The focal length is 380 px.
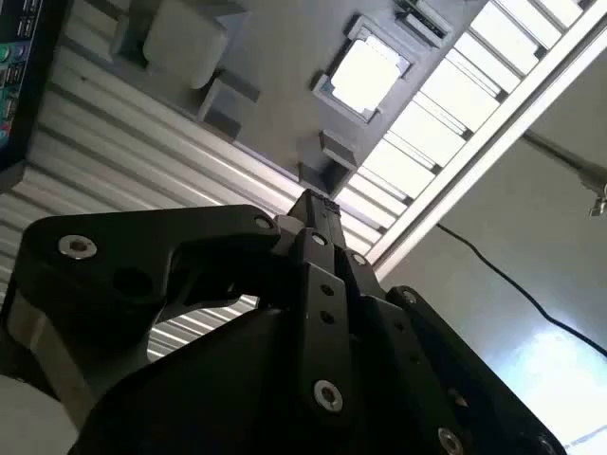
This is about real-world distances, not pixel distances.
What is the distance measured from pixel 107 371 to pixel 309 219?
0.084 meters

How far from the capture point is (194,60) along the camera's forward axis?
164 mm

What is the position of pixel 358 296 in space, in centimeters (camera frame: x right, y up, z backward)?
(1.5, -1.9, -10.3)

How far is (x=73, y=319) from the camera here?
0.220 feet

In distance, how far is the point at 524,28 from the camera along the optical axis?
28.9 centimetres

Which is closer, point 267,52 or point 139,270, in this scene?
point 139,270

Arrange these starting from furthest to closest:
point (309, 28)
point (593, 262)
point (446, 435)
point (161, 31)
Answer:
point (593, 262) → point (309, 28) → point (161, 31) → point (446, 435)

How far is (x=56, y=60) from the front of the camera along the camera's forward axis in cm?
29.4

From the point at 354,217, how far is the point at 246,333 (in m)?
0.307

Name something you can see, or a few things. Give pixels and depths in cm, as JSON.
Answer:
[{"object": "cpu", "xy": [364, 76], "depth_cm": 28.4}]

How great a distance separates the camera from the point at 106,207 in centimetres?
36.4

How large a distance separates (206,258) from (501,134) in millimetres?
323

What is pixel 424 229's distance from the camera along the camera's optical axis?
38.1cm

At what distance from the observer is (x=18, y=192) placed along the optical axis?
353 mm

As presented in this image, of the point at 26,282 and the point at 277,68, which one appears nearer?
the point at 26,282

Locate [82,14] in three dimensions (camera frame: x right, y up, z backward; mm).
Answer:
(-166, 159, -278)

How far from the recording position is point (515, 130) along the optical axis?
0.328 m

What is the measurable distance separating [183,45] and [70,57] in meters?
0.195
